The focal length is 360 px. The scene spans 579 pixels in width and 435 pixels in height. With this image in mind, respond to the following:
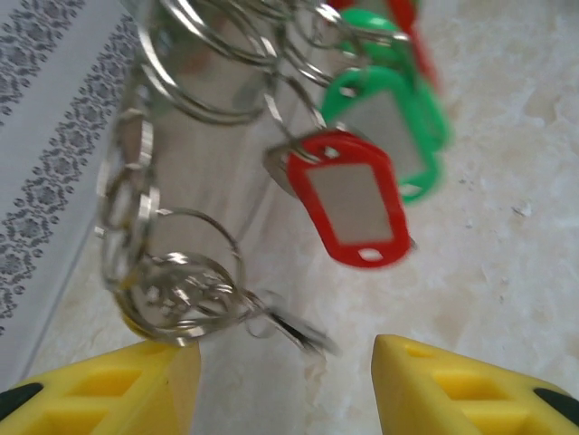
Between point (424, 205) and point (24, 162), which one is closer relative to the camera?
point (424, 205)

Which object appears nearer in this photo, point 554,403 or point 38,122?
point 554,403

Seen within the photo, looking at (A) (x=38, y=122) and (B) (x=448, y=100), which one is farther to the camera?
(A) (x=38, y=122)

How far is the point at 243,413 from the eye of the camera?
321 millimetres

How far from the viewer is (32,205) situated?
556 mm

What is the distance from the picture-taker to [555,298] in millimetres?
252

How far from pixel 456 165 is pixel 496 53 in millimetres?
146

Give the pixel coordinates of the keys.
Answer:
(348,203)

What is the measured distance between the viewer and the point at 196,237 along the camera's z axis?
463 mm

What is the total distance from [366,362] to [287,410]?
0.266ft

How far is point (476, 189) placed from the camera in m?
0.317

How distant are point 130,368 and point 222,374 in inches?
11.98

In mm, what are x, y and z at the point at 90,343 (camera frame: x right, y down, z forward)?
(-252, 161, 461)

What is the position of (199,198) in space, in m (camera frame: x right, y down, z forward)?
(-0.117, -0.030, 0.497)

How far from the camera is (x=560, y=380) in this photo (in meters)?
0.231

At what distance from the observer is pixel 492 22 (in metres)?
0.400

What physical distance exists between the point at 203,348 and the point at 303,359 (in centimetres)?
11.8

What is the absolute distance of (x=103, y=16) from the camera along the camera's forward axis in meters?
0.700
